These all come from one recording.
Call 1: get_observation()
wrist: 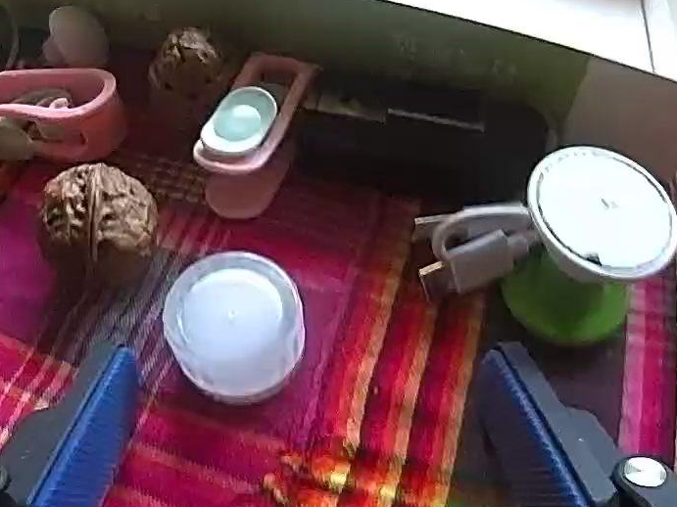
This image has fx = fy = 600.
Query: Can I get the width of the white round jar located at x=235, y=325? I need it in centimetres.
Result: 2.7
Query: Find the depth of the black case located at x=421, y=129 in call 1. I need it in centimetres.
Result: 14.1
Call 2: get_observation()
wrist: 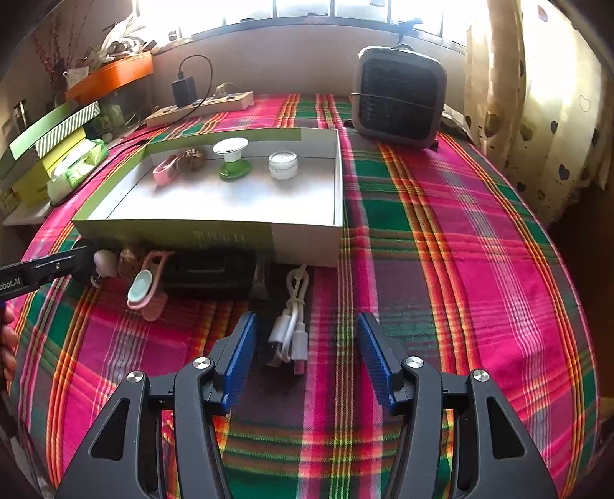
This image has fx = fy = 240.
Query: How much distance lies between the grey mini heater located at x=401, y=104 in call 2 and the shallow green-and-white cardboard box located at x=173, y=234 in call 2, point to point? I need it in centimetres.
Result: 27.6
